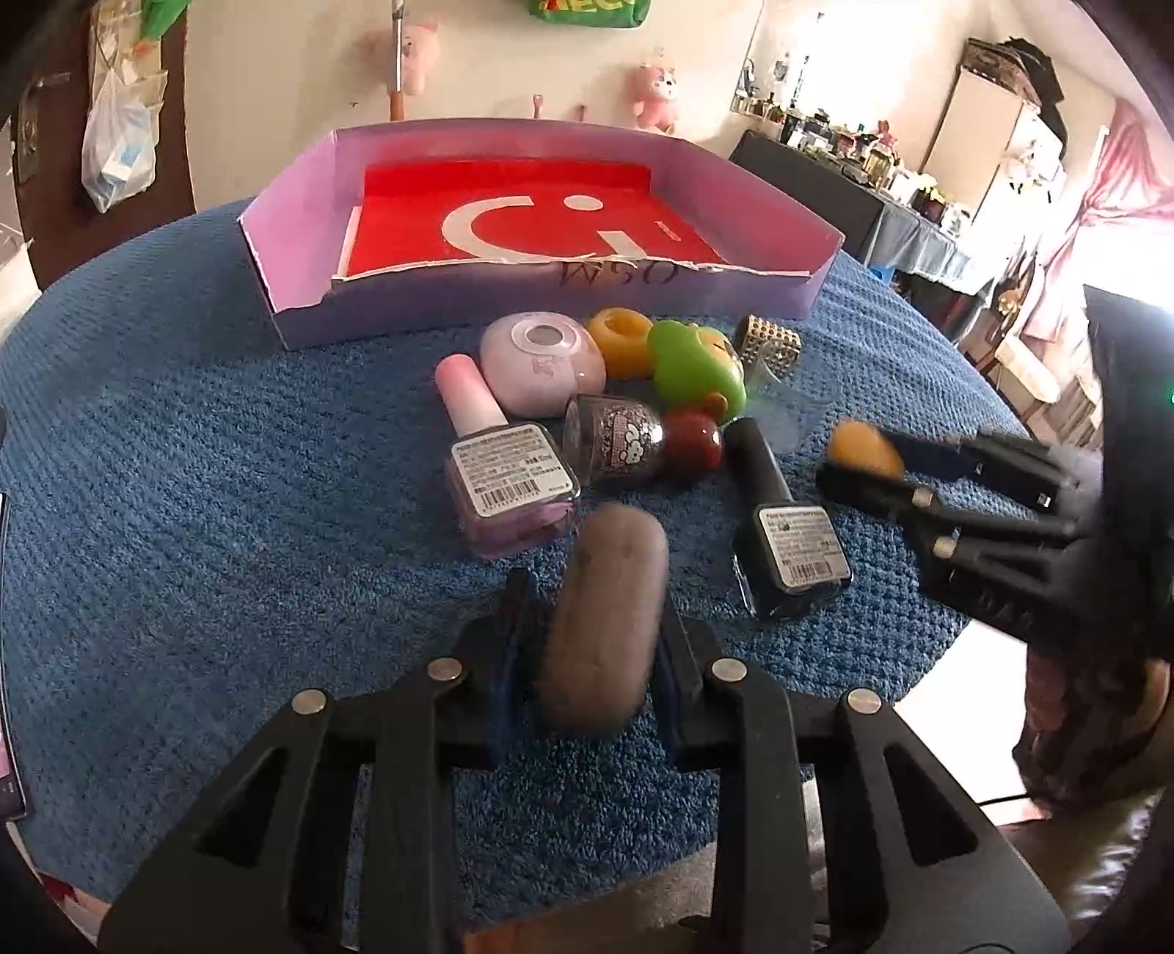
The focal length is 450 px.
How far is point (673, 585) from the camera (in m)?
0.137
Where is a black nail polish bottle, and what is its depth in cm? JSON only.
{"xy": [789, 555], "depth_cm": 12.8}
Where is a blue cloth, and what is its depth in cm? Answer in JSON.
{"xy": [234, 528], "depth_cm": 11.8}
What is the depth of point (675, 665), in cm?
8.1
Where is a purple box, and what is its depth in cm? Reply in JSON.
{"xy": [780, 249], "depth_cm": 27.8}
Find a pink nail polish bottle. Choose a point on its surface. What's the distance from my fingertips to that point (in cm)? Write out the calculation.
Where the fingertips would meet: at (582, 587), depth ≈ 13.1 cm
Pink nail polish bottle: at (511, 485), depth ≈ 12.8 cm
Forward = object depth - fingertip depth = 12.8 - 13.1 = -0.3 cm
Right of the fingertips ≈ -2.0 cm
Down from the fingertips ≈ -3.0 cm
Straight-line distance = sqrt(forward^2 + right^2 + down^2) = sqrt((-0.3)^2 + (-2.0)^2 + (-3.0)^2) = 3.6 cm
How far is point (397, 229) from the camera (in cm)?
26.3
